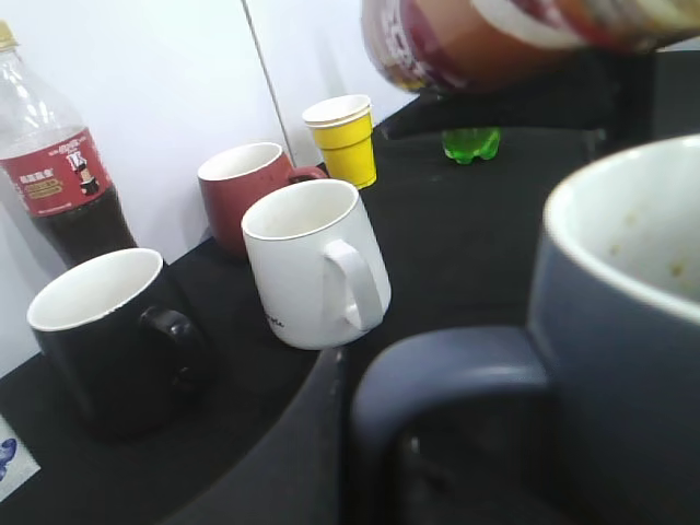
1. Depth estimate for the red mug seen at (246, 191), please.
around 17.9 in
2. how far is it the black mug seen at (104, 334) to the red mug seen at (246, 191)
around 7.4 in
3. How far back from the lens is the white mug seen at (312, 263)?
around 12.9 in
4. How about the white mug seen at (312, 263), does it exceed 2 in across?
yes
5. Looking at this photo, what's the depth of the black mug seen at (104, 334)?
around 11.8 in
